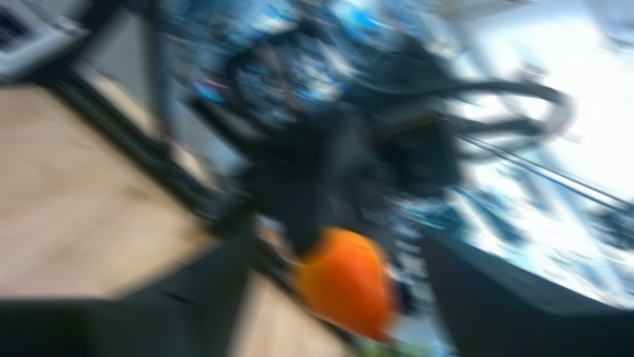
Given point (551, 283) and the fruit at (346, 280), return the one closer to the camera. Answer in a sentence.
Of point (551, 283) and the fruit at (346, 280), the shallower in depth is point (551, 283).

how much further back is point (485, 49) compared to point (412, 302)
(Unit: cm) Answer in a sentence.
The difference in camera distance, point (485, 49) minus point (412, 302), is 398.6 cm.

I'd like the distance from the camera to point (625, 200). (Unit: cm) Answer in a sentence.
In camera coordinates, point (625, 200) has a depth of 371.9 cm.

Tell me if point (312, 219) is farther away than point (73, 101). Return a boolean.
False

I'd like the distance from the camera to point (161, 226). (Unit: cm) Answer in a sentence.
Relative to the camera, point (161, 226) sits at a depth of 48.2 cm.

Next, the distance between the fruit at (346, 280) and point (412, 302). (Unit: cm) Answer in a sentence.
Measured in 3D, the distance from the fruit at (346, 280) to point (412, 302) is 12.6 cm.

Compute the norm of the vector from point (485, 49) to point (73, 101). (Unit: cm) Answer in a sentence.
The segment joining point (485, 49) and point (73, 101) has a length of 480.3 cm.

